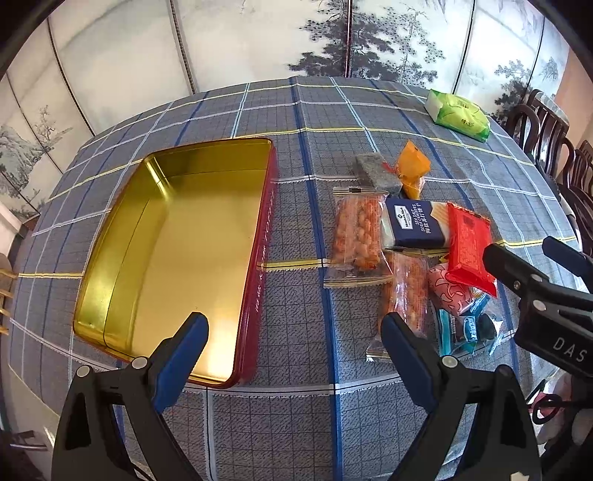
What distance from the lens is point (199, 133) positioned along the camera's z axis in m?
0.332

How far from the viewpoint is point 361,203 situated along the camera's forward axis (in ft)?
0.678

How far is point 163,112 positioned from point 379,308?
1.968ft

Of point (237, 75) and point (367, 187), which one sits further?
point (237, 75)

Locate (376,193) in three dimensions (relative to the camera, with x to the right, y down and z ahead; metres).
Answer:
(0.082, -0.058, 0.213)

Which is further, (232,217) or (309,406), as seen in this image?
(232,217)

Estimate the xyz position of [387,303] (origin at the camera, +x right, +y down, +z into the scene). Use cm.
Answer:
(7.4, 4.2, 17.0)

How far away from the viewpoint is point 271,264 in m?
0.207

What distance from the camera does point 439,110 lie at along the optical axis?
0.313m

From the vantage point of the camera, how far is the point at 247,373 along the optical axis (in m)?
0.135

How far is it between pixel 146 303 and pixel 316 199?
0.209m

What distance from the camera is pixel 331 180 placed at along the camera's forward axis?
0.843 feet

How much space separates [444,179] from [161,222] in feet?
1.230

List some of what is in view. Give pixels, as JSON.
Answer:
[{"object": "open red toffee tin", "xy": [256, 281]}]

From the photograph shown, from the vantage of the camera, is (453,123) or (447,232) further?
(453,123)

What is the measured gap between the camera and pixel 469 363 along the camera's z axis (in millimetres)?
148

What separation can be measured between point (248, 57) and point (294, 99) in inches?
13.25

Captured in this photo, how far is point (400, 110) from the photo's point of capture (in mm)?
357
